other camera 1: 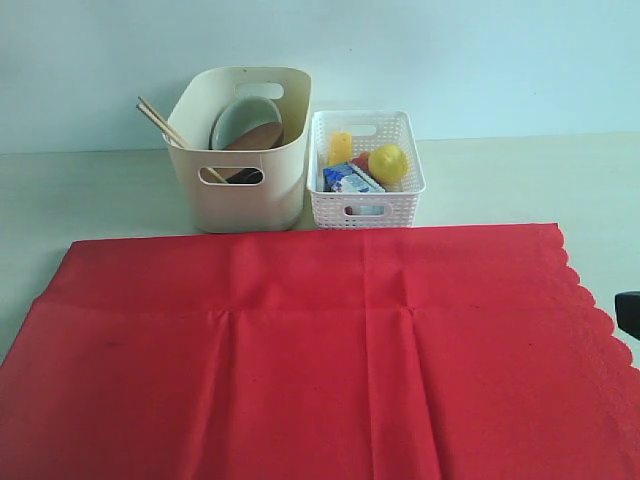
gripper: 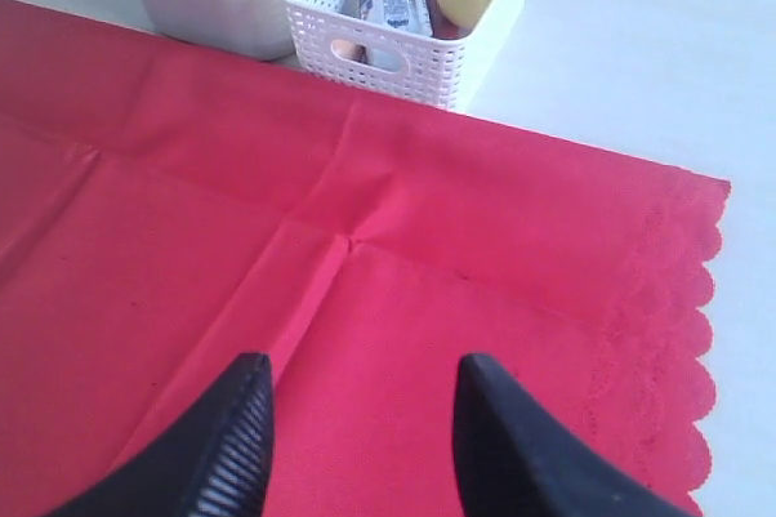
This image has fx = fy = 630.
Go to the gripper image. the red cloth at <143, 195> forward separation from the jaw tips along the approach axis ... 321 mm
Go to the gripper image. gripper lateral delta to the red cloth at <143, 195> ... left: 148 mm
